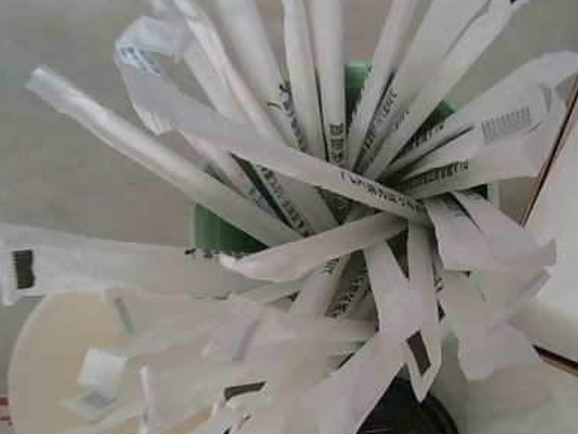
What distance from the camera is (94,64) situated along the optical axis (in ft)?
1.452

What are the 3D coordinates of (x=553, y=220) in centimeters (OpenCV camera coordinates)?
(12.9, 0.2, 27.5)

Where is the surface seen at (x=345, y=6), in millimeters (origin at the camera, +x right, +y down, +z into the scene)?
(37, -132, 380)

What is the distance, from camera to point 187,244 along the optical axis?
1.285 feet

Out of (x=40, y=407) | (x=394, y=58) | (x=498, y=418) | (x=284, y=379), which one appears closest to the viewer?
(x=284, y=379)

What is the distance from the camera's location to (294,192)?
20.0 centimetres

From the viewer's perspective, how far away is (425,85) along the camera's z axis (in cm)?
17.8

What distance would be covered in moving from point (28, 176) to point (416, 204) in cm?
35.0

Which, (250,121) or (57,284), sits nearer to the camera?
(57,284)

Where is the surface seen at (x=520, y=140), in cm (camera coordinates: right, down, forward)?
(5.7, -1.9, 14.0)

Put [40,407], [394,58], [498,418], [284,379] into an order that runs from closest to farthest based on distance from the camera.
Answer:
[284,379], [394,58], [40,407], [498,418]

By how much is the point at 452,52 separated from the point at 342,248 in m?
0.062

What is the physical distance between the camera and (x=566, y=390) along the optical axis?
0.293 meters

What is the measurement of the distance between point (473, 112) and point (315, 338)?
77mm

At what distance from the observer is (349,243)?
172 millimetres

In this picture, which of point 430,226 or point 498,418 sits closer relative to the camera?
point 430,226

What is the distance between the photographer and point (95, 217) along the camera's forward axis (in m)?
0.420

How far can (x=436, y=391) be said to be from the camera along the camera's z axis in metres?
0.316

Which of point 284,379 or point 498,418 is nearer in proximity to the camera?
point 284,379

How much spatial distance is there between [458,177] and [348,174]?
37mm

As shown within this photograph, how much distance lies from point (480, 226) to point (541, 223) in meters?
0.144

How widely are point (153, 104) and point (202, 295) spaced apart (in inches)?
2.42

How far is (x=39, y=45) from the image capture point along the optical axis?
464 mm
